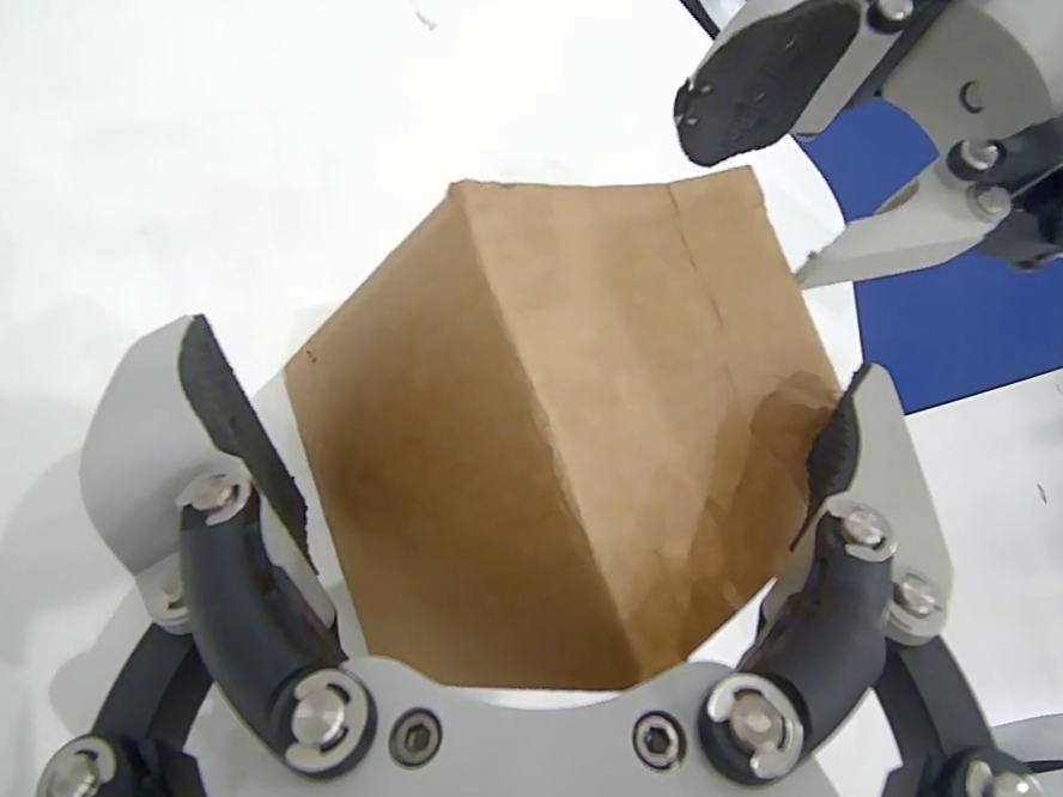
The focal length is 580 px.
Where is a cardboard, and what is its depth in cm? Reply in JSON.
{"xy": [563, 415], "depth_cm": 8.7}
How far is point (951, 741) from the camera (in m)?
0.065
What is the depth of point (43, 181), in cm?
12.6
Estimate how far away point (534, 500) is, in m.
0.087
